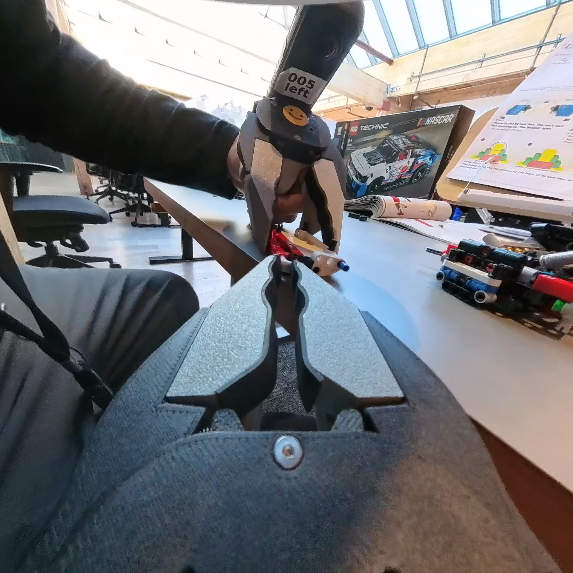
Euclidean distance the open booklet at pixel <412, 207> to the sub-assembly at pixel <322, 259>: 43.1 cm
depth at the printed sheet at pixel <527, 124>: 49.7 cm
range to the open booklet at pixel <412, 207>: 49.3 cm
the sub-assembly at pixel <322, 259> depth value: 16.0 cm
farther one between pixel <7, 150> and pixel <555, 152>: pixel <7, 150>
depth of pixel <239, 101>: 83.7 cm
pixel <459, 139> range from camera: 60.5 cm
